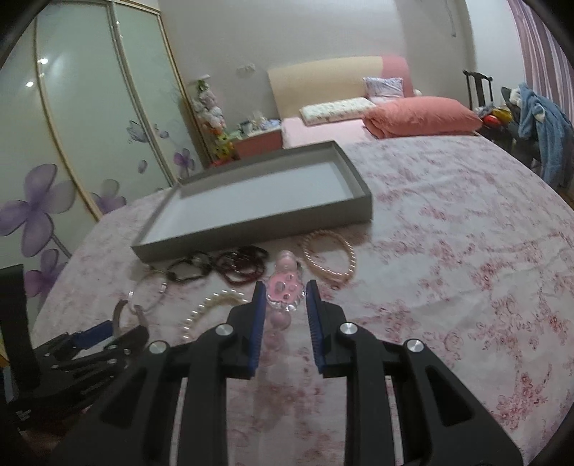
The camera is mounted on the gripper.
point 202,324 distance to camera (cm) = 18.5
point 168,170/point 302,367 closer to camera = point 302,367
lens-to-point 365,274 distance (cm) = 18.8
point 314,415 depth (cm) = 10.8
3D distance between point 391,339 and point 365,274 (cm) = 6.7
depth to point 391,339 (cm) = 13.6
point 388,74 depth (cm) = 165.5
